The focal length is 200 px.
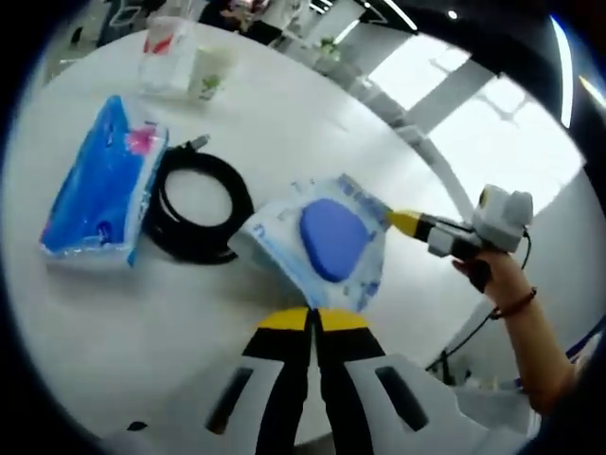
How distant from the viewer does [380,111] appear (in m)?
2.127

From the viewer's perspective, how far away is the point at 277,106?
0.340 metres

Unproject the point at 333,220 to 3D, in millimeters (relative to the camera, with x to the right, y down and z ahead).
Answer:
(22, -2, 202)

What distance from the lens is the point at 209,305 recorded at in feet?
0.399

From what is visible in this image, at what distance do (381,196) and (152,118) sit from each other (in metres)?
0.413

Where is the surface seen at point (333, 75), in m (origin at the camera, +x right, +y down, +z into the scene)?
(0.327, -2.141, 2.372)

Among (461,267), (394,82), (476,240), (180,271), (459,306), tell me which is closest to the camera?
(180,271)

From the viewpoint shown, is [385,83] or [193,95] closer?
[193,95]

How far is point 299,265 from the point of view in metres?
0.147

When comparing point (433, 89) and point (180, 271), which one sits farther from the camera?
point (433, 89)

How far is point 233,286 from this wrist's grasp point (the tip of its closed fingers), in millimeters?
60

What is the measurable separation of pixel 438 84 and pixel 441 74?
0.860 ft

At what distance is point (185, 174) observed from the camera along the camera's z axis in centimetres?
15.8

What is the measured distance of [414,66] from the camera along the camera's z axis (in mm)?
2495

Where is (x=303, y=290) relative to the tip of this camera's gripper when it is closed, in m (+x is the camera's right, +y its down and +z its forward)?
(-0.003, -0.003, 0.010)

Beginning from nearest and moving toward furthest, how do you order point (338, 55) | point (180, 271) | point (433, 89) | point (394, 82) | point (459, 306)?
point (180, 271), point (459, 306), point (433, 89), point (338, 55), point (394, 82)

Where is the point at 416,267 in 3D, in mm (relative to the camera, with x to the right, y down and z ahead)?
(200, 88, 341)

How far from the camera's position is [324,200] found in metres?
0.213

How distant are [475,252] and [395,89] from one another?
382.7 cm

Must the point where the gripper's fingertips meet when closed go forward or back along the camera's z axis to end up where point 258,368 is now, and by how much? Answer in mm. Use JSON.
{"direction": "back", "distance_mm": 68}

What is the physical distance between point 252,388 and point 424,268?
41.2 centimetres

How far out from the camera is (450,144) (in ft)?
6.665

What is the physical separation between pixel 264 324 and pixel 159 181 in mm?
139

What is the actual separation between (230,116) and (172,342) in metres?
0.275

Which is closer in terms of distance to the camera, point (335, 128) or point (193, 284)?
point (193, 284)

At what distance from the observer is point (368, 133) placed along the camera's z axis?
64.4 cm

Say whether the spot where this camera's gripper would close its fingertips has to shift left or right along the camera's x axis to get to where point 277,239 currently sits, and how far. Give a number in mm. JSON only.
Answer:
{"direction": "left", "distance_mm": 22}
